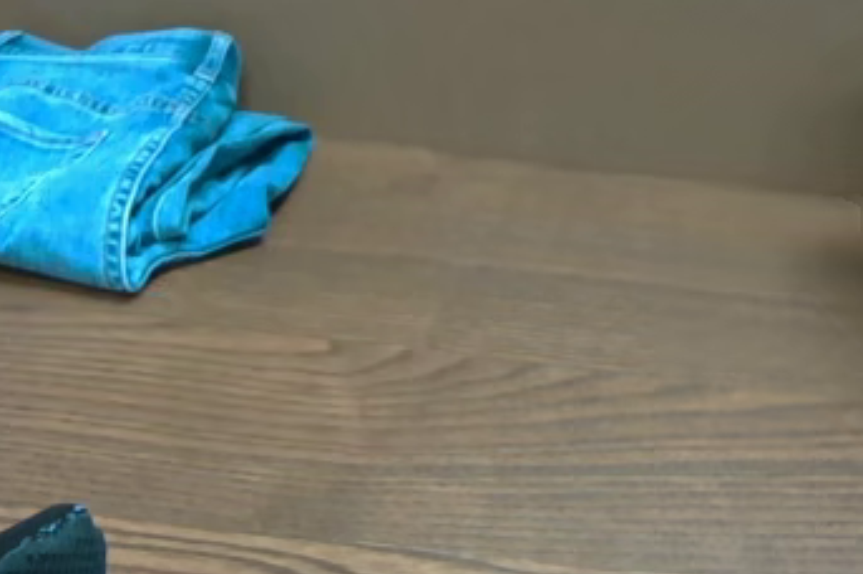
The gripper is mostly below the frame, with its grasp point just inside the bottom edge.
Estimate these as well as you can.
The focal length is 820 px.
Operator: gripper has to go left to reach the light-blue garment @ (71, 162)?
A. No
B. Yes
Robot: B.
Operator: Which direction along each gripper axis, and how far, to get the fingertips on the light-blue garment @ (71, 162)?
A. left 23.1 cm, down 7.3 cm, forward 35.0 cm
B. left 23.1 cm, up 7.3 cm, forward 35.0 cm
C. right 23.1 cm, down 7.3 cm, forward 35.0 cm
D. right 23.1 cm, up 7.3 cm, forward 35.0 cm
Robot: A.
